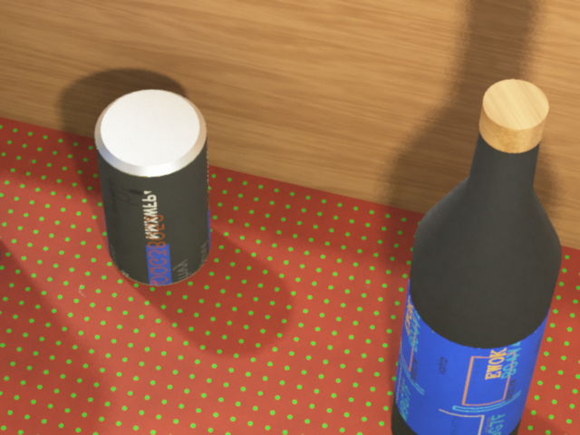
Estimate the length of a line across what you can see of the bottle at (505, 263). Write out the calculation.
Real size ≈ 7.5 cm
Endpoints: (412, 251), (559, 271)
Apparent size = √((559 - 412)² + (271 - 251)²) = 148 px
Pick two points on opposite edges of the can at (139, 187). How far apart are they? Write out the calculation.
Real size ≈ 6.4 cm
Endpoints: (101, 190), (207, 184)
Apparent size = √((207 - 101)² + (190 - 184)²) = 106 px
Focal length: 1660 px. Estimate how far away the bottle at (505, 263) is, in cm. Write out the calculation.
Distance = focal length · real size / apparent size = 1660 · 7.5 / 148 = 84.1 cm
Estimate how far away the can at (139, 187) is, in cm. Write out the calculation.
Distance = focal length · real size / apparent size = 1660 · 6.4 / 106 = 100.2 cm
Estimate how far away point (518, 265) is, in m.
0.821
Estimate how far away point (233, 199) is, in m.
1.103
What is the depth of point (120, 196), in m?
0.989
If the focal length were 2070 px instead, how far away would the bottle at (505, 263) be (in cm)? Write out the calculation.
Distance = focal length · real size / apparent size = 2070 · 7.5 / 148 = 104.9 cm
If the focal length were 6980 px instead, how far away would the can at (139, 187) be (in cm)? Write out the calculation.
Distance = focal length · real size / apparent size = 6980 · 6.4 / 106 = 421.4 cm
